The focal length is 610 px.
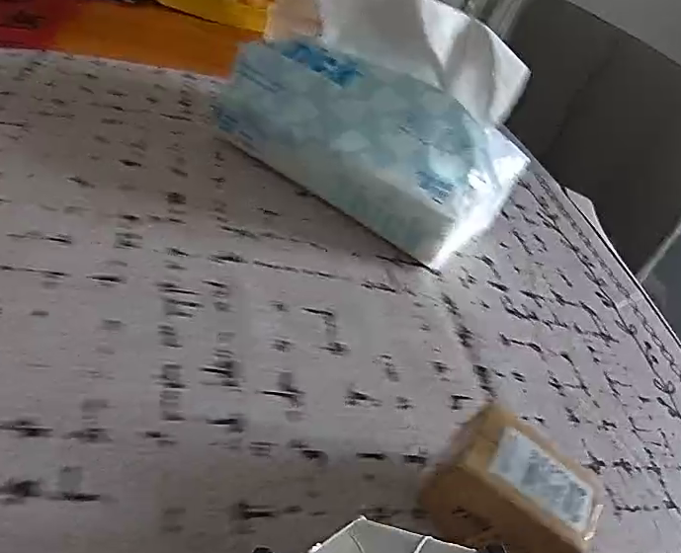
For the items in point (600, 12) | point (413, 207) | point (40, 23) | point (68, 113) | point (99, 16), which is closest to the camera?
point (413, 207)

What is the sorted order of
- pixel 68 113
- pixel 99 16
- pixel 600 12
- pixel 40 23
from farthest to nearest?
pixel 600 12 > pixel 99 16 > pixel 40 23 > pixel 68 113

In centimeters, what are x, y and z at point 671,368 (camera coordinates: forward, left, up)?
(31.6, -19.3, -4.6)

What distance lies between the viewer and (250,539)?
0.472 ft

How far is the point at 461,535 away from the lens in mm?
160

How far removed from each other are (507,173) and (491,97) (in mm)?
43

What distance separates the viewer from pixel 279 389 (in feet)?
0.627

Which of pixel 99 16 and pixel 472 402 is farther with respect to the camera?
pixel 99 16

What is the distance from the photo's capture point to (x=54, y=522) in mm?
128

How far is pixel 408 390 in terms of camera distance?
213mm

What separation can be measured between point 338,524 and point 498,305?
161mm

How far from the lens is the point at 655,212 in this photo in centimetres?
67.6

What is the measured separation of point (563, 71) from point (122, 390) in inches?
32.89

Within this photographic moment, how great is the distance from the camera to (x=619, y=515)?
0.200m

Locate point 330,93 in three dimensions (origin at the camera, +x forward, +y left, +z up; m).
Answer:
(0.285, 0.005, 0.089)

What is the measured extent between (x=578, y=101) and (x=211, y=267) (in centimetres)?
74.8

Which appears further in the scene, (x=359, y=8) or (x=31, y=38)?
(x=31, y=38)

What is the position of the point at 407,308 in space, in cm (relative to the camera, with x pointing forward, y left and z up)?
(25.4, -2.8, -1.3)

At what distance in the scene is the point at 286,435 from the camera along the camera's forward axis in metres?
0.177

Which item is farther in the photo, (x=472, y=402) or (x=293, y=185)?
(x=293, y=185)

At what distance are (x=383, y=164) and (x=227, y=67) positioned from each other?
20.8 cm

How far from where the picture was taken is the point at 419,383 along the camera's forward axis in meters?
0.218

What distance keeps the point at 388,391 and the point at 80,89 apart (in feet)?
0.838
